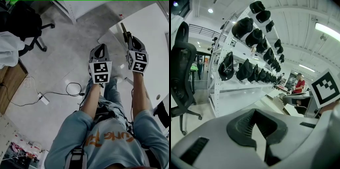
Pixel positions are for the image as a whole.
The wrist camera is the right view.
pixel <281, 52> depth value (m) = 1.132
pixel <256, 90> z distance from camera (m) = 2.101
pixel <295, 53> depth (m) = 2.261
closer one (pixel <266, 113>, pixel <265, 59>) = pixel <266, 113>
pixel <246, 60> observed depth (m) = 0.512
